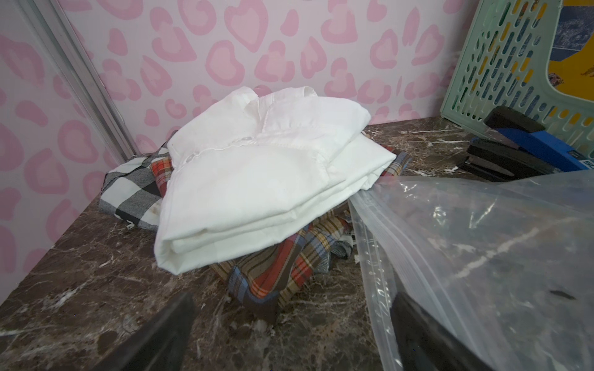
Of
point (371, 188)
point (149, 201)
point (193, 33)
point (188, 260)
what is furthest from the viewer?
point (193, 33)

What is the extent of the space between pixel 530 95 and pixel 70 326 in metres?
0.618

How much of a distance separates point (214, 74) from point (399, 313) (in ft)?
1.434

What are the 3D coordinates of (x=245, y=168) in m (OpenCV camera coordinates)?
(-0.039, -0.013, 0.174)

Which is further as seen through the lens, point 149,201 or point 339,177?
point 149,201

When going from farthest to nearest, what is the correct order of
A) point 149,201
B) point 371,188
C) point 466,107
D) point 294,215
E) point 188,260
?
point 466,107 > point 149,201 > point 371,188 > point 294,215 > point 188,260

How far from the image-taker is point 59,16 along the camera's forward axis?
0.320 metres

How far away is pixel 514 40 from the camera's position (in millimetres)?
316

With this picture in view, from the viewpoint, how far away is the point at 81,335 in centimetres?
18.1

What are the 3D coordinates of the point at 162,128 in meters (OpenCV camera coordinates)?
(-0.270, -0.110, 0.438)

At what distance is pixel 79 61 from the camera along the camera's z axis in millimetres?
348

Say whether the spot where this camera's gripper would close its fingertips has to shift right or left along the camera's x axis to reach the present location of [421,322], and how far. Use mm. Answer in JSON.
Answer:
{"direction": "right", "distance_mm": 48}

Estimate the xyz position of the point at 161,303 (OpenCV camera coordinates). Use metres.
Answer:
(-0.124, 0.106, 0.199)

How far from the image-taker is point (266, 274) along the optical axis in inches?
6.80

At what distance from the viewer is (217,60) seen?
38.1cm

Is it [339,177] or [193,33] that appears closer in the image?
[339,177]

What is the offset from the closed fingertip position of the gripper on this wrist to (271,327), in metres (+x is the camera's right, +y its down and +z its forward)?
(-0.017, 0.065, 0.083)

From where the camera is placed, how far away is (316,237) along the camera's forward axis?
0.636 feet

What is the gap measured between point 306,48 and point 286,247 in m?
0.361

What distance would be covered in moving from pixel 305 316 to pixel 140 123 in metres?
0.466

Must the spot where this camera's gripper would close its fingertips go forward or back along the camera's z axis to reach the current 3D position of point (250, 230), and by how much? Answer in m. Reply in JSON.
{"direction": "forward", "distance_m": 0.062}

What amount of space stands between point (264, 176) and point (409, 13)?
434mm

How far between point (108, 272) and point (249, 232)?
0.189 meters

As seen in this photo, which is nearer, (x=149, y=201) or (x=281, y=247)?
(x=281, y=247)

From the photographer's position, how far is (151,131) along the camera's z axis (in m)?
0.439

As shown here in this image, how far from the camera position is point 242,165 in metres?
0.176

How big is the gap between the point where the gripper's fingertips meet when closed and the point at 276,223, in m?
0.074
